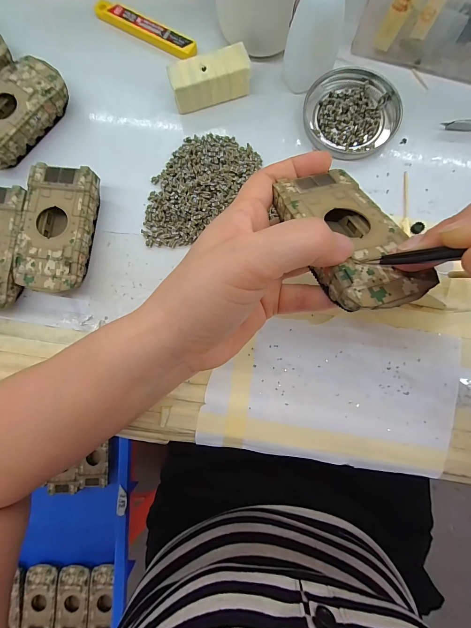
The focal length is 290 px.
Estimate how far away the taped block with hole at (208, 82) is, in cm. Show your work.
Edges: (172, 90), (251, 66)
Physical span ~ 6.9 cm
Span in the image = sqrt((251 - 172)**2 + (90 - 66)**2) = 83 px
Depth = focal length * physical span / span in the image = 290 * 6.9 / 83 = 24.1 cm
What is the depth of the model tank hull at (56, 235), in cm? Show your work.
Edges: (67, 167), (44, 292)
Physical span ~ 10.2 cm
Span in the image = sqrt((67 - 44)**2 + (292 - 167)**2) = 127 px
Depth = focal length * physical span / span in the image = 290 * 10.2 / 127 = 23.3 cm
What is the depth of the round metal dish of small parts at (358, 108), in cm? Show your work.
Edges: (302, 113), (402, 113)
Physical span ~ 8.6 cm
Span in the image = 402 - 302 = 100 px
Depth = focal length * physical span / span in the image = 290 * 8.6 / 100 = 24.9 cm
